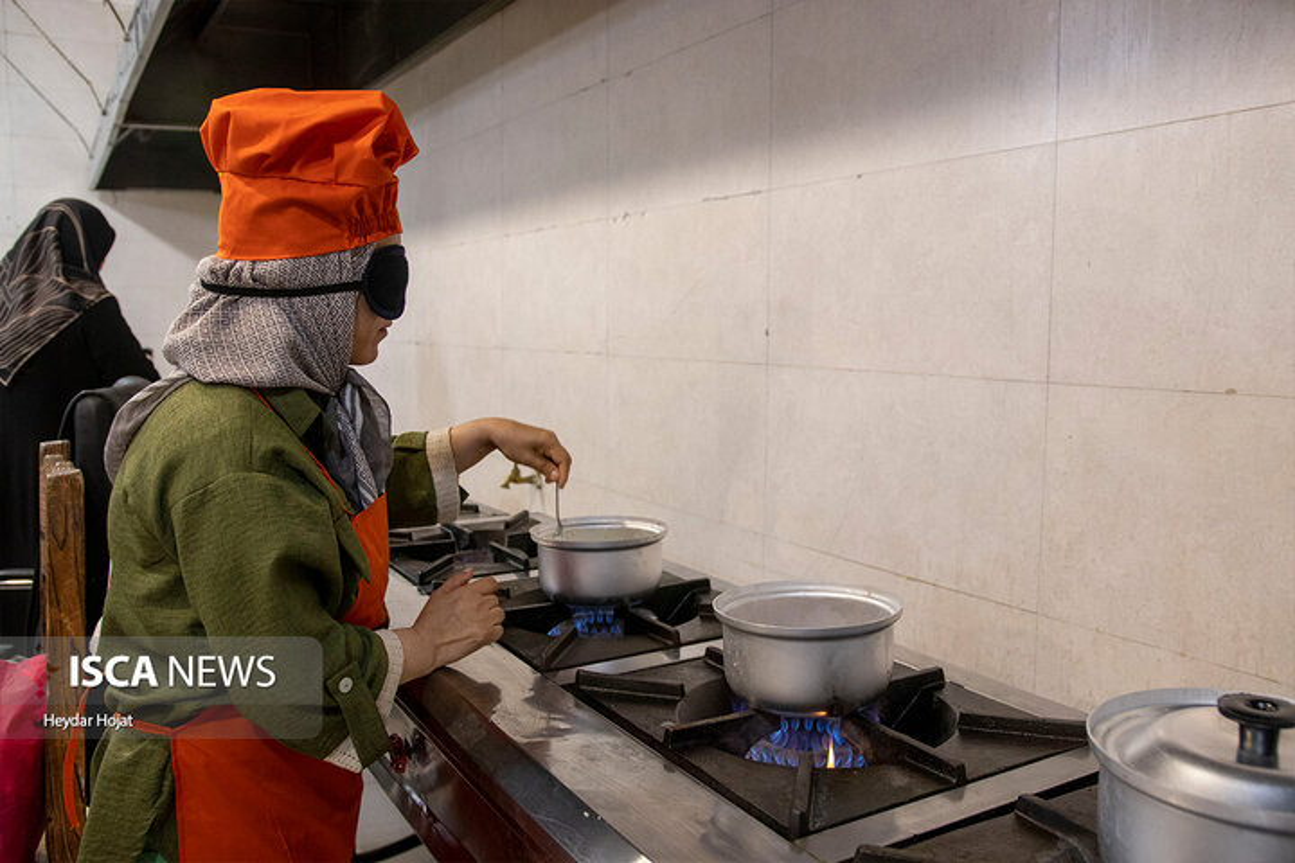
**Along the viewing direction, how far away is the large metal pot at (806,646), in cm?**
165.6

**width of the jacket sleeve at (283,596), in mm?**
169

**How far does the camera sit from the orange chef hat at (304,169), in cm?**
174.8

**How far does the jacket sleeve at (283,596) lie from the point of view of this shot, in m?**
1.634

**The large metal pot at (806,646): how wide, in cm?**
19.4

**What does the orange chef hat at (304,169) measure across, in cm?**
24.0

